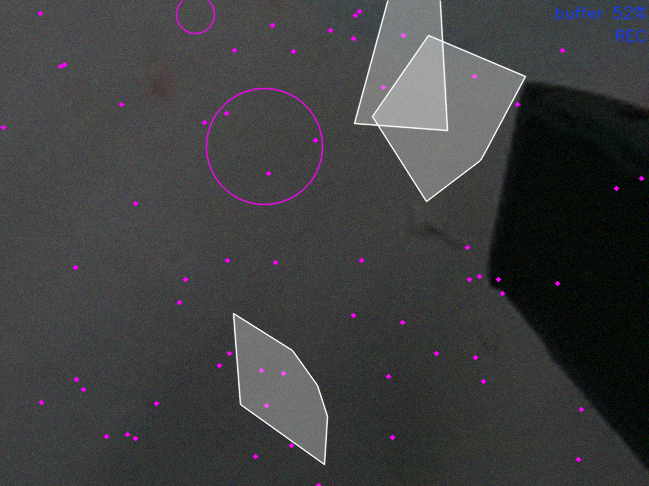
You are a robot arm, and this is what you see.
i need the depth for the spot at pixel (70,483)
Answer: 124mm
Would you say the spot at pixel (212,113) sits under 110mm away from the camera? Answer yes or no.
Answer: No
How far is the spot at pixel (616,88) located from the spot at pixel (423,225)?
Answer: 33mm
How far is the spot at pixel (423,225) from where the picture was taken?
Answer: 135mm
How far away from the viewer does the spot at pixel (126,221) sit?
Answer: 140mm
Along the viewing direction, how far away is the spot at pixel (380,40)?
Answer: 148mm
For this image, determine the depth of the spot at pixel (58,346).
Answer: 132mm
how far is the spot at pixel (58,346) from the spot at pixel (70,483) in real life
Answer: 20mm
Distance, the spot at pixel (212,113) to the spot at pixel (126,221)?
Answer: 22mm
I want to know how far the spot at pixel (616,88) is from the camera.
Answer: 141mm
